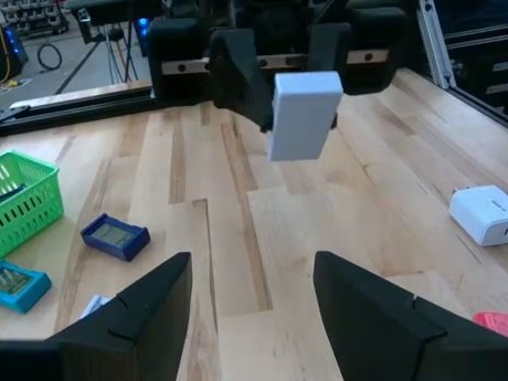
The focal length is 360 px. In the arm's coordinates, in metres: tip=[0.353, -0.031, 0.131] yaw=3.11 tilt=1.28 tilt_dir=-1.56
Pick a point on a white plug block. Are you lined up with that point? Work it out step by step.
White plug block: pixel (309, 90)
Going straight down, the gripper lands: below the picture
Error right in the picture ≈ 0.035 m
Error up in the picture ≈ 0.098 m
Picture right, in the arm's axes = (cos(yaw), sin(yaw)) = (cos(3.11), sin(3.11)) = (-1.000, 0.032)
Picture up, in the arm's axes = (-sin(yaw), cos(yaw)) = (-0.032, -1.000)
Move = error right × picture right + error up × picture up = 0.035 × (-1.000, 0.032) + 0.098 × (-0.032, -1.000) = (-0.038, -0.097) m
New position = tip + move = (0.353, -0.031) + (-0.038, -0.097) = (0.315, -0.128) m
Distance to move = √((-0.038)² + (-0.097)²) = 0.104 m
Lined up (within 0.02 m)? 0.104 ≥ 0.02, so no
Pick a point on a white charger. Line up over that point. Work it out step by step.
White charger: pixel (490, 215)
Going straight down, the gripper lands: below the picture
Error right in the picture ≈ 0.183 m
Error up in the picture ≈ 0.140 m
Picture right, in the arm's axes = (cos(yaw), sin(yaw)) = (cos(3.11), sin(3.11)) = (-1.000, 0.032)
Picture up, in the arm's axes = (-sin(yaw), cos(yaw)) = (-0.032, -1.000)
Move = error right × picture right + error up × picture up = 0.183 × (-1.000, 0.032) + 0.140 × (-0.032, -1.000) = (-0.187, -0.134) m
New position = tip + move = (0.353, -0.031) + (-0.187, -0.134) = (0.166, -0.165) m
Distance to move = √((-0.187)² + (-0.134)²) = 0.230 m
Lined up before the move (within 0.02 m)? 0.230 ≥ 0.02, so no
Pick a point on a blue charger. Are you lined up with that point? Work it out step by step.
Blue charger: pixel (12, 286)
Going straight down, the gripper lands: below the picture
Error right in the picture ≈ -0.219 m
Error up in the picture ≈ 0.130 m
Picture right, in the arm's axes = (cos(yaw), sin(yaw)) = (cos(3.11), sin(3.11)) = (-1.000, 0.032)
Picture up, in the arm's axes = (-sin(yaw), cos(yaw)) = (-0.032, -1.000)
Move = error right × picture right + error up × picture up = -0.219 × (-1.000, 0.032) + 0.130 × (-0.032, -1.000) = (0.215, -0.137) m
New position = tip + move = (0.353, -0.031) + (0.215, -0.137) = (0.568, -0.168) m
Distance to move = √(0.215² + (-0.137)²) = 0.255 m
Lined up (within 0.02 m)? 0.255 ≥ 0.02, so no
